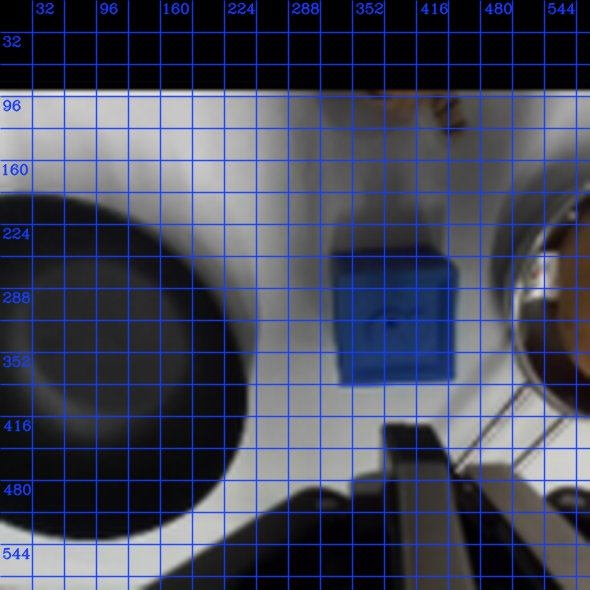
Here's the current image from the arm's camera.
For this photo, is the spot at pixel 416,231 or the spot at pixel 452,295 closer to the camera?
spot at pixel 452,295
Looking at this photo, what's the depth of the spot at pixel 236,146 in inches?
11.3
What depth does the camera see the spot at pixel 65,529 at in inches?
10.9
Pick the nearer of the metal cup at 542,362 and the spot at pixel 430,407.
metal cup at 542,362
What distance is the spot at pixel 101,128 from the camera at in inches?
11.3
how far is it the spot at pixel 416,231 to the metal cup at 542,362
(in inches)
3.7
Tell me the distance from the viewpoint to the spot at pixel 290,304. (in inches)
12.1
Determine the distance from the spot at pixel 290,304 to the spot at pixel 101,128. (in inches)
5.1
